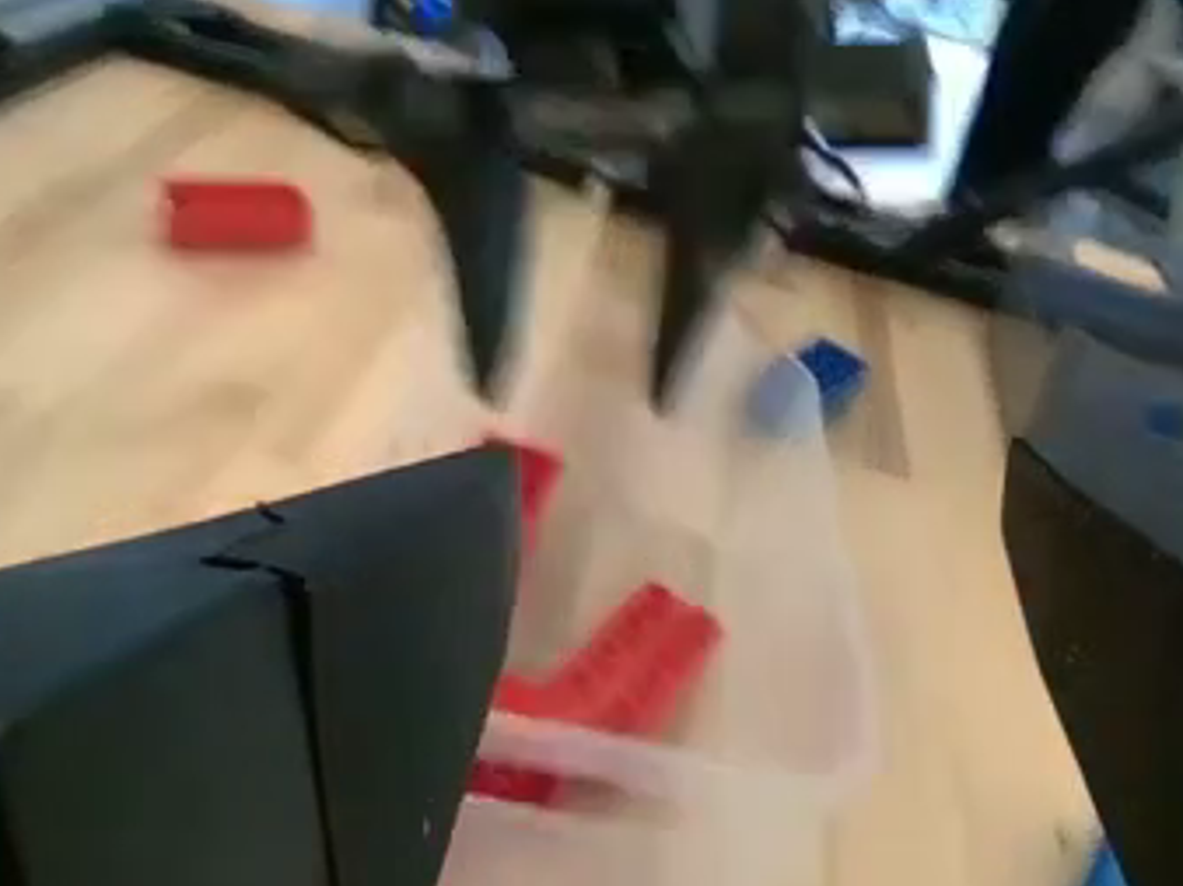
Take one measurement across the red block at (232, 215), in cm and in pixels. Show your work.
Physical span ≈ 6.3 cm
Opposite edges: (166, 215), (309, 215)
Span in pixels = 309 − 166 = 143 px
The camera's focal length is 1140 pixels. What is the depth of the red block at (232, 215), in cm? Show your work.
Distance from the camera = focal length × physical span ÷ span in pixels = 1140 × 6.3 ÷ 143 = 50.2 cm
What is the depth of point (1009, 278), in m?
0.684
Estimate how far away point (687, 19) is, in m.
0.290
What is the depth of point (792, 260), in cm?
69.9
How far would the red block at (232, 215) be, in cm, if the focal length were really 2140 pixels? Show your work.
Distance from the camera = focal length × physical span ÷ span in pixels = 2140 × 6.3 ÷ 143 = 94.3 cm
